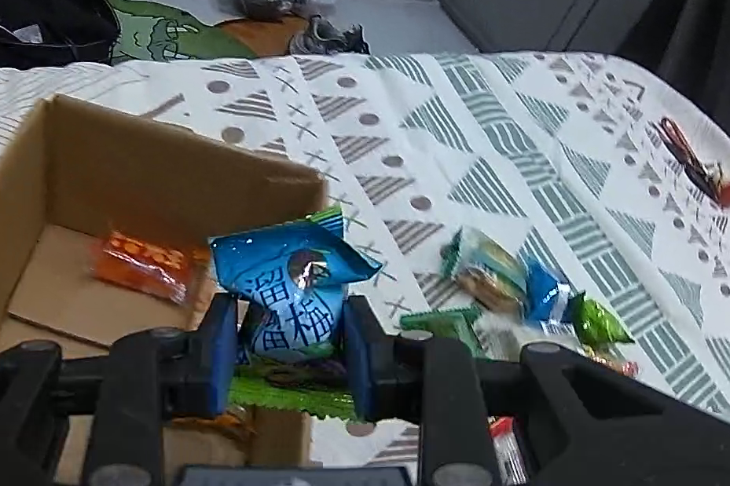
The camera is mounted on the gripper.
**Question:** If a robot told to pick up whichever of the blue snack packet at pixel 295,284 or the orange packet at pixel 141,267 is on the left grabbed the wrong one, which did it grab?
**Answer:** the blue snack packet

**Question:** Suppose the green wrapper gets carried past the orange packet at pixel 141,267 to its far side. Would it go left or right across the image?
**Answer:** left

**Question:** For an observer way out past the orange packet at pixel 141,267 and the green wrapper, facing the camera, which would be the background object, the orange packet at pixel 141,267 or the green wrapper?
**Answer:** the green wrapper

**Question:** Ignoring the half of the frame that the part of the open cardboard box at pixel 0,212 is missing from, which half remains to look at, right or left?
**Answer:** left

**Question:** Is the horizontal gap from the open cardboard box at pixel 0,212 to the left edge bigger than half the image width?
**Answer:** no

